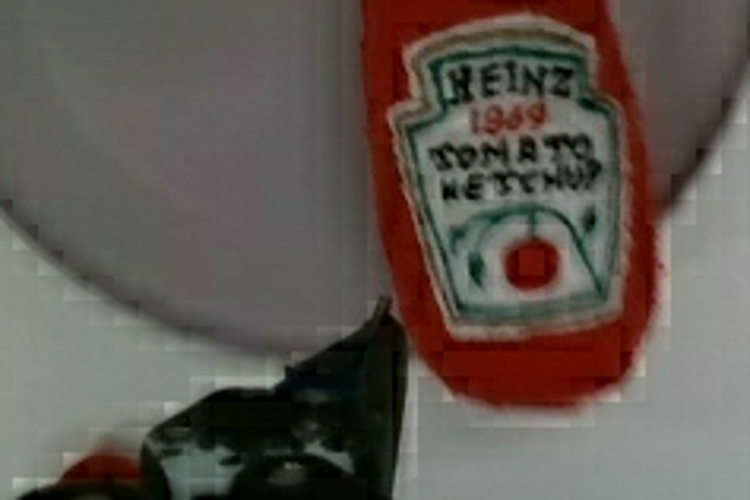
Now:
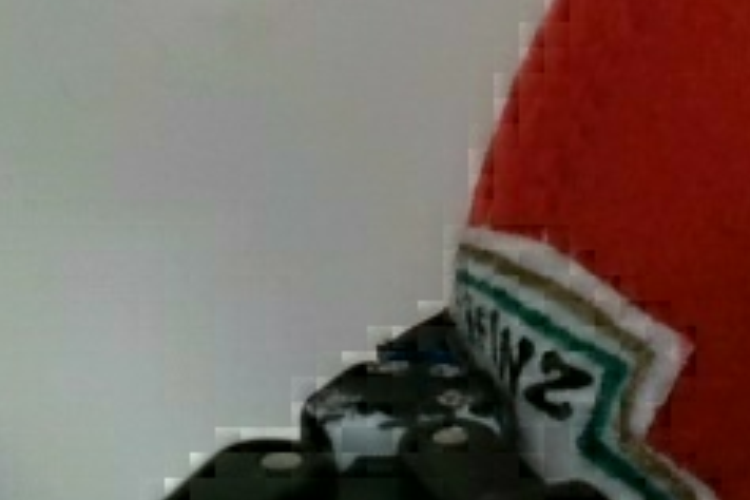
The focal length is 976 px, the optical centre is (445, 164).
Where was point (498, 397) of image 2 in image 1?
on the gripper
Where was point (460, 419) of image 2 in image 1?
on the gripper
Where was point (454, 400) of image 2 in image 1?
on the gripper
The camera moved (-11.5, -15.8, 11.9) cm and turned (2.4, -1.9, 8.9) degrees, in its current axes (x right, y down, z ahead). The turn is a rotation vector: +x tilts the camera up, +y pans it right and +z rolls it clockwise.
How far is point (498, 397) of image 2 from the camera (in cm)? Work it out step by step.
Match in image 1: it moves with the camera, so can't triangulate
Estimated depth ≈ 12.2 cm
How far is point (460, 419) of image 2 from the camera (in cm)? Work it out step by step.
Match in image 1: it moves with the camera, so can't triangulate
Estimated depth ≈ 11.5 cm
